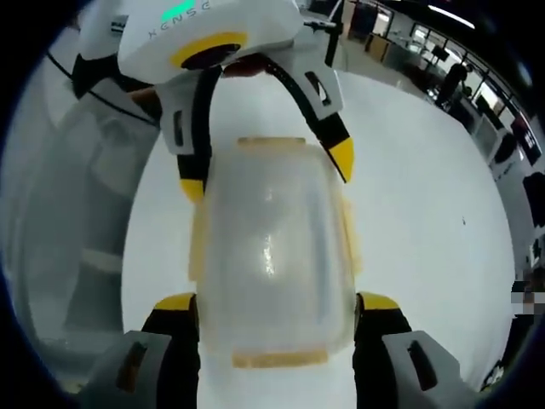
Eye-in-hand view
The depth of the spot at pixel (175, 277) is 169 millimetres.
The distance between the lens and the spot at pixel (271, 253) is 137 millimetres.
The actual distance between the spot at pixel (163, 261) and the spot at pixel (398, 239) is close to 297 millimetres.
Measured from the camera, the spot at pixel (156, 143) sits behind the spot at pixel (398, 239) by 52 millimetres.
In the real scene, the spot at pixel (281, 192) and the spot at pixel (156, 143) are separated by 252 millimetres, point to point.
The spot at pixel (281, 192) sits 155 millimetres from the camera.
Relative to the spot at pixel (163, 261), the spot at pixel (278, 88) is further back by 151 millimetres.
